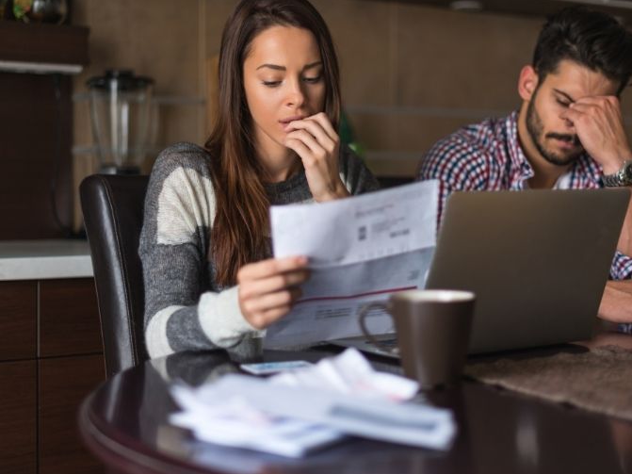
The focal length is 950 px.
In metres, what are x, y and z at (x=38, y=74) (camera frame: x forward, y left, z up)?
(2.67, 0.78, 0.45)

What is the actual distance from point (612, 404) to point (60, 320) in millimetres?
1541

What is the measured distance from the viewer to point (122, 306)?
4.95 feet

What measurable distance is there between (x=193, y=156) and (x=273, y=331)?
574 mm

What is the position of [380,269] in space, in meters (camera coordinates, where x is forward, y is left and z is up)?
(1.08, -0.07, -0.04)

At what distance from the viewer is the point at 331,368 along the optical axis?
0.84 m

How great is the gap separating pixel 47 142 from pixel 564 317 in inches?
73.0

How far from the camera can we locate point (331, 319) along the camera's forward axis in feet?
3.62

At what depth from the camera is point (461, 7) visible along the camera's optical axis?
3.28m

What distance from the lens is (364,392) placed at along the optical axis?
0.80 m

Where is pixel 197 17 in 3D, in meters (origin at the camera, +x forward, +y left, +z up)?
(2.90, 0.36, 0.67)

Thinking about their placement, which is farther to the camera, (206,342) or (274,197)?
(274,197)

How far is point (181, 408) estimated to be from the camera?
876 millimetres

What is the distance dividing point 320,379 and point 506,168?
4.79ft

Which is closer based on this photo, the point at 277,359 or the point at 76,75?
the point at 277,359

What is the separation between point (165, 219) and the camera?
146 cm

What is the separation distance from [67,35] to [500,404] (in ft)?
6.42

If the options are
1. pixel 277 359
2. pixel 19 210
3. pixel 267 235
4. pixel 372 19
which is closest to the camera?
pixel 277 359

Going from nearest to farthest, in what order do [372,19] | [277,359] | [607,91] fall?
[277,359], [607,91], [372,19]

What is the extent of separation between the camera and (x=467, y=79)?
3408 mm

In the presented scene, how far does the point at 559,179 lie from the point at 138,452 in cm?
172

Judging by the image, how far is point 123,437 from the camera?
2.57ft

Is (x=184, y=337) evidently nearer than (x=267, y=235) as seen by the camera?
Yes
